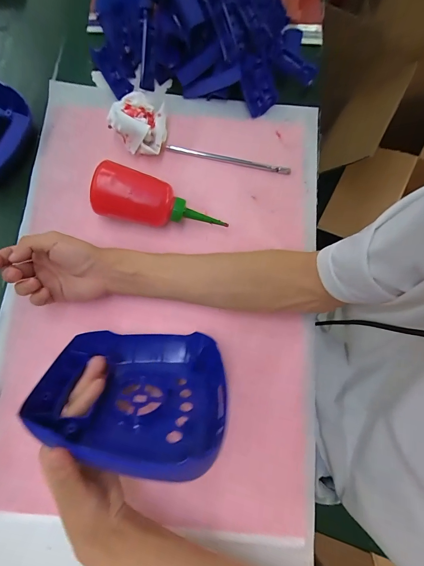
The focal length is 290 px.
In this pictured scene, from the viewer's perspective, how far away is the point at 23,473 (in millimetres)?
295

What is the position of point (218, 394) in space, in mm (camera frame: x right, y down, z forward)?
(4, 111, 282)

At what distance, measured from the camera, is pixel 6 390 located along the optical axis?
0.314m

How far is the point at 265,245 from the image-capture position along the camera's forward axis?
411 millimetres

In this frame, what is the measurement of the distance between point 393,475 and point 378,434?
0.143 feet

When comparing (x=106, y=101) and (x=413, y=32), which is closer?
(x=106, y=101)

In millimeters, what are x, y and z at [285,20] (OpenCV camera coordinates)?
(106, -399, 485)

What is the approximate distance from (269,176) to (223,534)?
0.451 m

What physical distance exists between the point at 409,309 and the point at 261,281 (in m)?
0.133

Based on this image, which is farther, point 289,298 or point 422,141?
point 422,141

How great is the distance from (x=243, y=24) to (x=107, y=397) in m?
0.527

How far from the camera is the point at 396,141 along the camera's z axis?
49.84 inches

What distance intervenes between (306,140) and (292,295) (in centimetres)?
26.0

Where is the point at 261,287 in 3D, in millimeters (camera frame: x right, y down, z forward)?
(52, 7, 333)

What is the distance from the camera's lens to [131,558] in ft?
0.763

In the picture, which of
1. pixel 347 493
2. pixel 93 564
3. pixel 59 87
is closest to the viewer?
pixel 93 564

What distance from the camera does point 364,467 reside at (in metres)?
0.354

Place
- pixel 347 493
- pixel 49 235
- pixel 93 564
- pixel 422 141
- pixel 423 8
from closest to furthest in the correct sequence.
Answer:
pixel 93 564, pixel 49 235, pixel 347 493, pixel 423 8, pixel 422 141

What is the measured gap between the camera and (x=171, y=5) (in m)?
0.418

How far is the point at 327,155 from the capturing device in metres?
1.408

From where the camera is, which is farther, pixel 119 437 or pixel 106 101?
pixel 106 101

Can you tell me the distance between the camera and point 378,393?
361mm

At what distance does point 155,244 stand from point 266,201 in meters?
0.167
